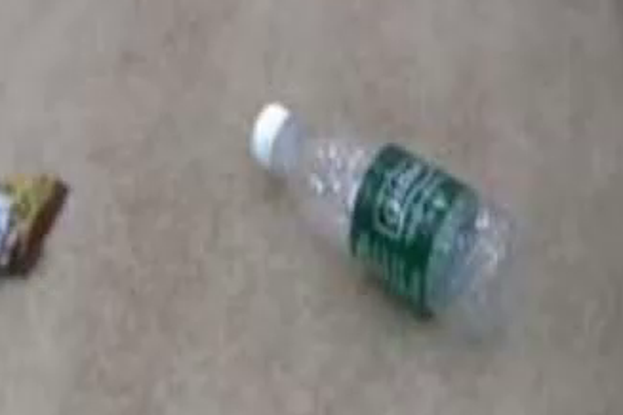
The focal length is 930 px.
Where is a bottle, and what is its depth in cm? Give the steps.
Position in the image: (385, 206)
Opposite edges: (257, 116), (502, 291)
Size in pixels = sqrt((502 - 257)^2 + (291 - 116)^2) = 301 px
True size: about 17.9 cm
Distance = focal length * true size / size in pixels = 930 * 17.9 / 301 = 55.3 cm
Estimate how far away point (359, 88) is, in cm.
68.4
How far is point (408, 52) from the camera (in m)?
0.706
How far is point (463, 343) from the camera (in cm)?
54.6
